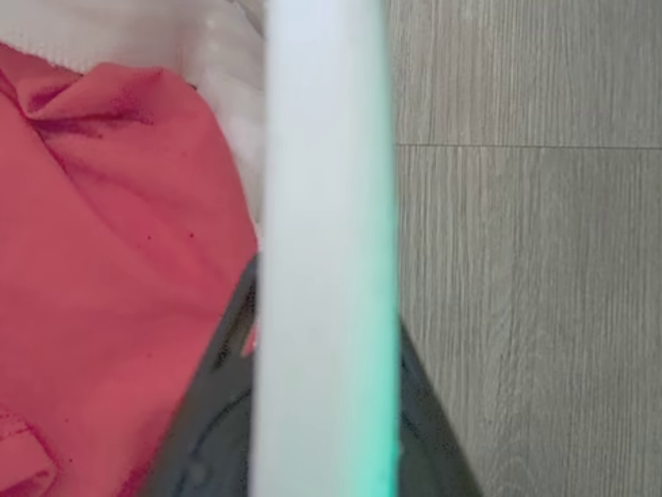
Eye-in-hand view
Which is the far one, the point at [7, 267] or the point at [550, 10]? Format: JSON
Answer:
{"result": "point at [550, 10]"}
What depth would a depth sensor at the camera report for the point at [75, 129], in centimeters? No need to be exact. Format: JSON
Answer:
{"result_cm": 17}
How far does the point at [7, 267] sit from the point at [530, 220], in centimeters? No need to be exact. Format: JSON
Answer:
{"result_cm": 26}
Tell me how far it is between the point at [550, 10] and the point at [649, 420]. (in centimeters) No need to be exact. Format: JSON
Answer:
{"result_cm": 21}
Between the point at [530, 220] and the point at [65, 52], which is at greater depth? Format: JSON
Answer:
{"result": "point at [530, 220]"}
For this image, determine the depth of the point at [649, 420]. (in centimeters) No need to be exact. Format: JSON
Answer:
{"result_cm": 35}
